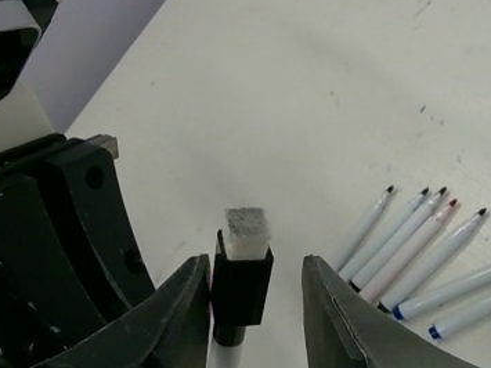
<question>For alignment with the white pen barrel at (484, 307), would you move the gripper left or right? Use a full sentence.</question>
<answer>To bring the tool in line with the white pen barrel at (484, 307), nudge it right.</answer>
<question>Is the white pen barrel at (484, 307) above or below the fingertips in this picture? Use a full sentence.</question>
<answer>The white pen barrel at (484, 307) appears below the fingertips in the picture.</answer>
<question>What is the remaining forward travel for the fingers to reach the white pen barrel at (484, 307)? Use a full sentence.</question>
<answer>The forward distance from the fingertips along the approach axis to the white pen barrel at (484, 307) is 5.4 centimetres.</answer>
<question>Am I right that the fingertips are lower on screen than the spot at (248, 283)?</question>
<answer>No.</answer>
